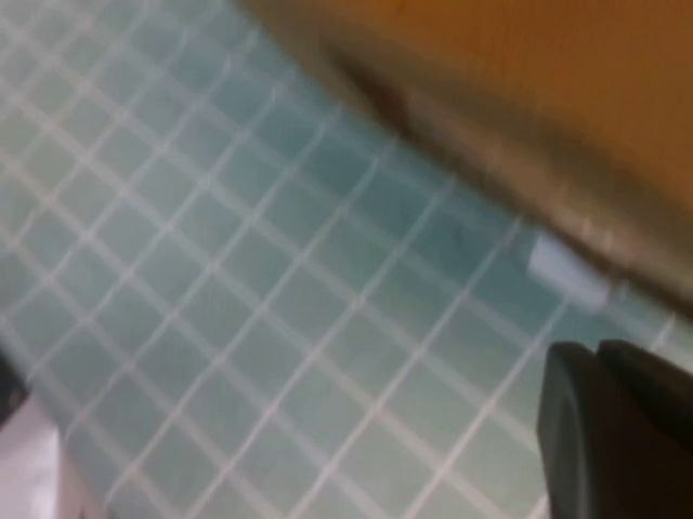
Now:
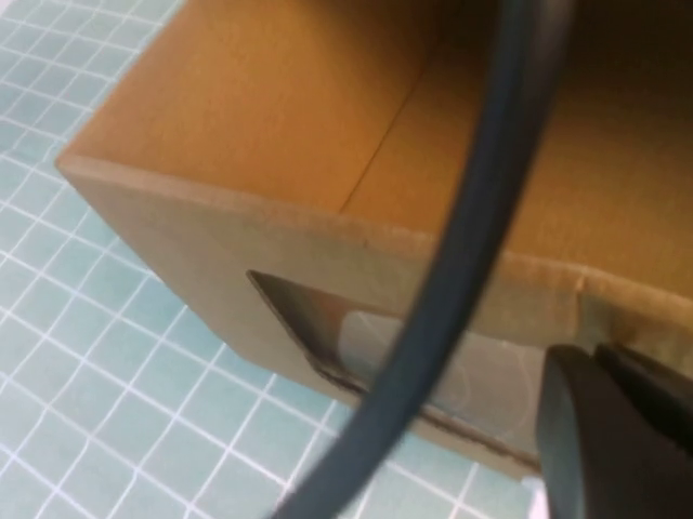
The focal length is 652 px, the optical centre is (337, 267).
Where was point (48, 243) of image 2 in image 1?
out of view
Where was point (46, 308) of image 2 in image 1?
out of view
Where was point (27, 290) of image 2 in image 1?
out of view
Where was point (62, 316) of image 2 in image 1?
out of view
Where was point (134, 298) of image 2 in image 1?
out of view
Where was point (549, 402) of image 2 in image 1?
on the gripper
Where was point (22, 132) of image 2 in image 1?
out of view
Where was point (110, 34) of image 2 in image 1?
out of view
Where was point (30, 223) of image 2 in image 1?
out of view
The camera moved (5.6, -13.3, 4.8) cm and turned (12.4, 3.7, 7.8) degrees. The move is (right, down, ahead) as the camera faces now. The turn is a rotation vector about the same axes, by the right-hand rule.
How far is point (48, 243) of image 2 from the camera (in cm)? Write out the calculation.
Same point in image 1: out of view, so can't triangulate
Estimated depth ≈ 42.6 cm
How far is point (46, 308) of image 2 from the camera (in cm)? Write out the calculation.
Same point in image 1: out of view, so can't triangulate
Estimated depth ≈ 39.5 cm
